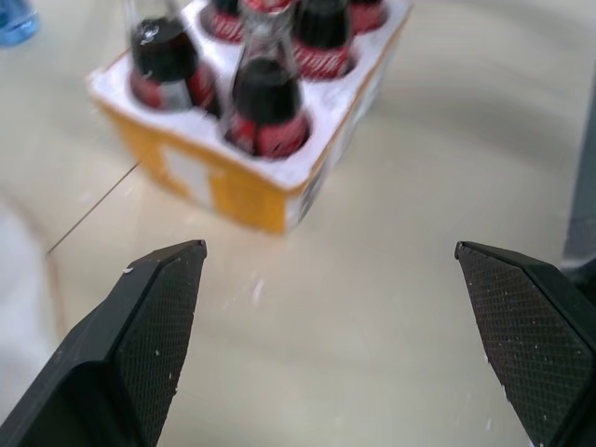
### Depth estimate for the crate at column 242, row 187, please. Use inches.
10.3 in

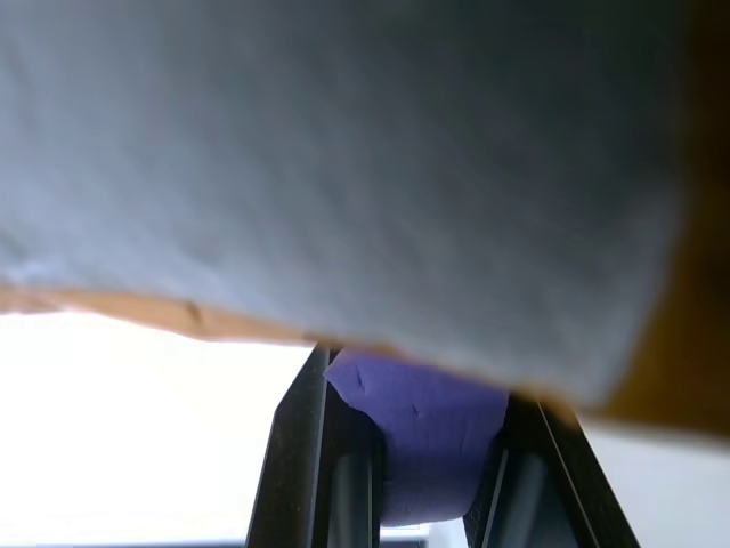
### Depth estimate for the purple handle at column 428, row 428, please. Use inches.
2.6 in

